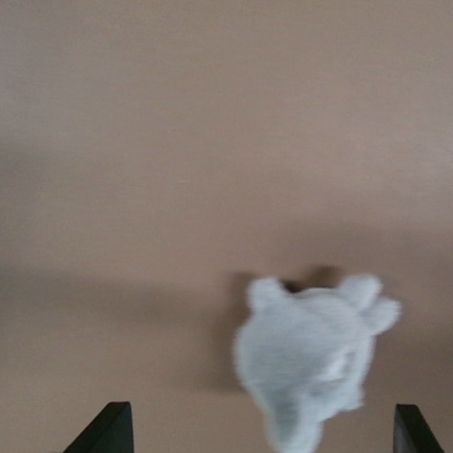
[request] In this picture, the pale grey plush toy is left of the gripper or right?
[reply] right
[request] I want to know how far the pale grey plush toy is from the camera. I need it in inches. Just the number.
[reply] 10.4
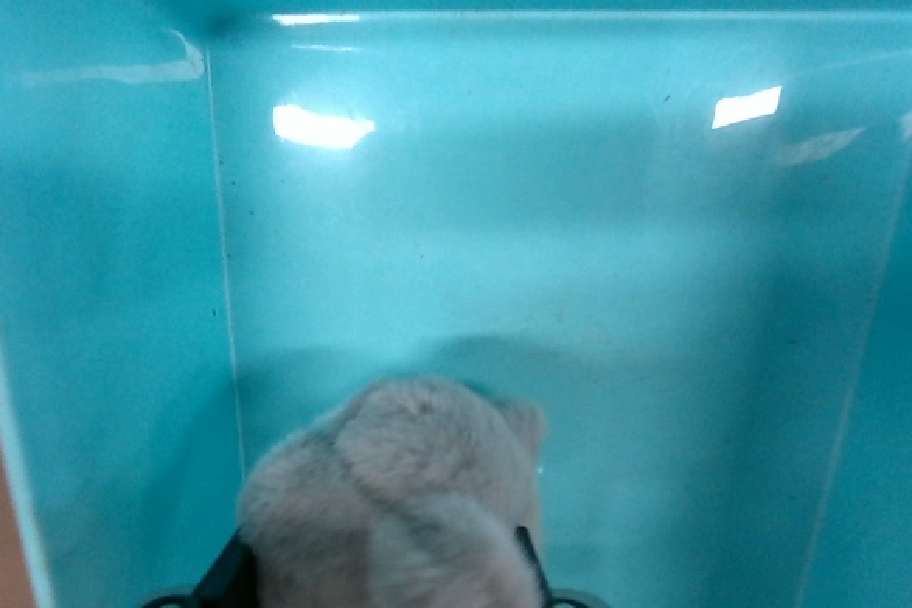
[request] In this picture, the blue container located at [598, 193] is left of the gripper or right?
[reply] right
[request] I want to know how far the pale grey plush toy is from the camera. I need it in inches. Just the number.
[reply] 5.3
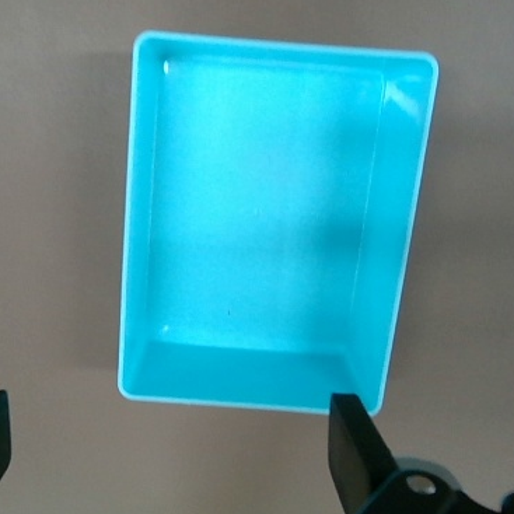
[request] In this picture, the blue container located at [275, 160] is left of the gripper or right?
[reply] right
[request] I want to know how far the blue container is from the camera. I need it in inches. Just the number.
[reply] 21.5
